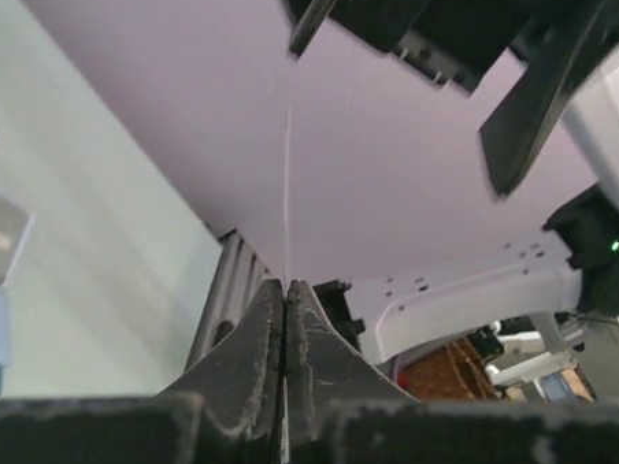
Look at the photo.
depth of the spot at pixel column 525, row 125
Maybe 0.224 metres.
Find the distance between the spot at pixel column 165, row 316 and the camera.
Roughly 0.552 metres from the viewpoint.
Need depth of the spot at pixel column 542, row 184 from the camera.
About 0.813 metres from the camera.
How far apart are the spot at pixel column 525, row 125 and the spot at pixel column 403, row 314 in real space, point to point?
About 0.303 metres.
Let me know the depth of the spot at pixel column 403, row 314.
Roughly 0.506 metres.
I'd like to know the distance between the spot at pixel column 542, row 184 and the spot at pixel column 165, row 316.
I'd say 0.545 metres.
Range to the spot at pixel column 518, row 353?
I'd estimate 1.393 metres.
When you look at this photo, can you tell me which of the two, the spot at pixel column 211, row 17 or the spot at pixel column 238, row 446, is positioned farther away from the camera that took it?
The spot at pixel column 211, row 17 is farther.
